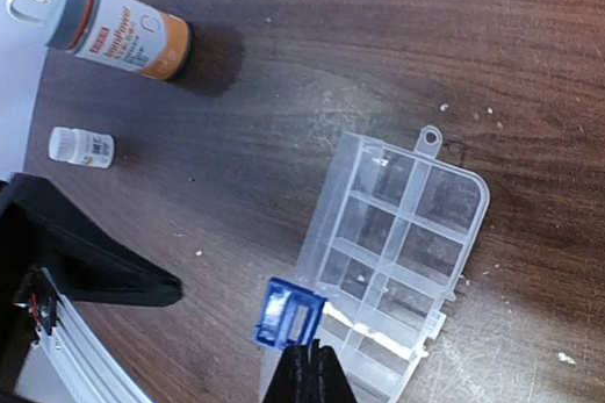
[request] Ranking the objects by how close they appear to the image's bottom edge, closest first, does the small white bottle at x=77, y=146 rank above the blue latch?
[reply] no
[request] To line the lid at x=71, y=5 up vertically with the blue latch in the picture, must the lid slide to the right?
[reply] yes
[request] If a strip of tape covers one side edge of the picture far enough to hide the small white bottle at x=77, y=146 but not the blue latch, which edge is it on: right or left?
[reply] left
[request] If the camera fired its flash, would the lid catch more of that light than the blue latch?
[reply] no
